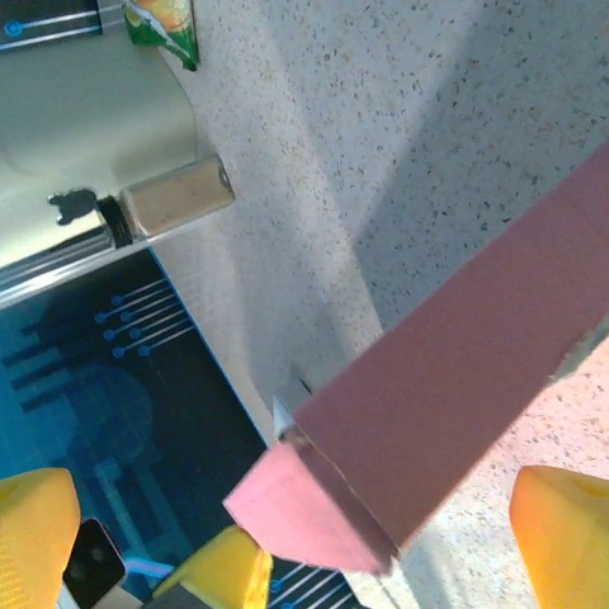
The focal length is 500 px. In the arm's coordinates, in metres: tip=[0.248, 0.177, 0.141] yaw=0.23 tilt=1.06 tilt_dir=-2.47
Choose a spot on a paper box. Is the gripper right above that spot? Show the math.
Paper box: pixel (376, 451)
Going straight down, the gripper lands at: (293, 494)
Offset right in the picture: about 0.006 m
Offset up in the picture: about 0.015 m
Picture right, in the arm's axes = (cos(yaw), sin(yaw)) = (cos(0.23), sin(0.23)) = (0.974, 0.228)
Picture up, in the arm's axes = (-sin(yaw), cos(yaw)) = (-0.228, 0.974)
Move = offset right * picture right + offset up * picture up = 0.006 * (0.974, 0.228) + 0.015 * (-0.228, 0.974) = (0.002, 0.016) m
Target = tip + move = (0.248, 0.177) + (0.002, 0.016) = (0.250, 0.193) m
Length of the move = sqrt(0.002^2 + 0.016^2) = 0.016 m
Lined up (within 0.02 m)? 0.016 < 0.02, so yes
